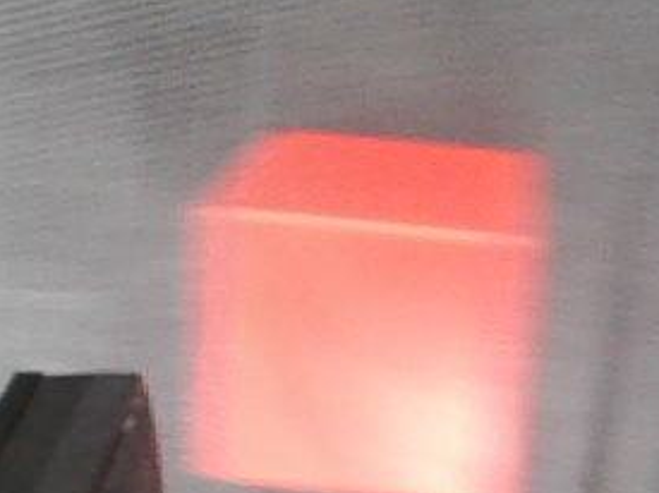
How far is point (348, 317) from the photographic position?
13.3cm

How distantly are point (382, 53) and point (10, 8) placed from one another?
51 mm

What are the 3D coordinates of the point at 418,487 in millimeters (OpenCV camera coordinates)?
(10, 27, 138)

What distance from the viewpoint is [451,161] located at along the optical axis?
0.502 feet

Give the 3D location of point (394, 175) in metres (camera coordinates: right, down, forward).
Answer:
(0.008, -0.009, 0.146)

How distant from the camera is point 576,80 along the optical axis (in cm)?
15.4

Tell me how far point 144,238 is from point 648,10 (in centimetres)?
7.7

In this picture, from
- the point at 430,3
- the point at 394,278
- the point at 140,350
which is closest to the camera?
the point at 394,278

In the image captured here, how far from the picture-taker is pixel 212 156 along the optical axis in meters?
0.167

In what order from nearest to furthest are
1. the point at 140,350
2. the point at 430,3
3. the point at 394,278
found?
1. the point at 394,278
2. the point at 430,3
3. the point at 140,350

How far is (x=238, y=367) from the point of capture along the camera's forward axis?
0.452 ft

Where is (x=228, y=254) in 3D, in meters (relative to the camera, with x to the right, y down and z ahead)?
(-0.011, 0.001, 0.134)

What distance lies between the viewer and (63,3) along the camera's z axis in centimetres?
16.3

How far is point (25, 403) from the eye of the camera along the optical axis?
0.110 meters

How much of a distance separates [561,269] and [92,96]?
6.9 cm

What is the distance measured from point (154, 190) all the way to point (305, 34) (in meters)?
0.031

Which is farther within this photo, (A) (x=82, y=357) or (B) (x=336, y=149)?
(A) (x=82, y=357)

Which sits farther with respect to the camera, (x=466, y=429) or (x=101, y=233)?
(x=101, y=233)

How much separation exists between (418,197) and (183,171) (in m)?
0.042

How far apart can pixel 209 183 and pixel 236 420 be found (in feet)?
0.133

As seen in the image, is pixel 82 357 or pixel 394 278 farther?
pixel 82 357

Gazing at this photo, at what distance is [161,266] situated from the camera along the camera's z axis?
0.174 metres

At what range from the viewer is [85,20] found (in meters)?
0.163
